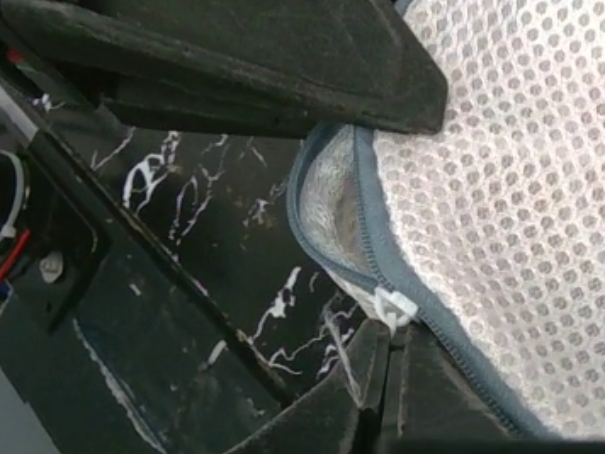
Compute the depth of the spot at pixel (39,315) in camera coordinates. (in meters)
Approximately 0.474 meters.

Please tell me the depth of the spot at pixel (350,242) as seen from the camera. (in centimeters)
Around 15.2 centimeters.

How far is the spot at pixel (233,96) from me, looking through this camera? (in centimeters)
Somewhere near 15.1 centimeters.

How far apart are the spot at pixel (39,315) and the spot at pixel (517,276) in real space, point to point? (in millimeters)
They're about 391 millimeters apart.

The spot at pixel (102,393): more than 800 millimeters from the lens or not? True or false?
False.

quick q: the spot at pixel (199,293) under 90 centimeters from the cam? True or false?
True.

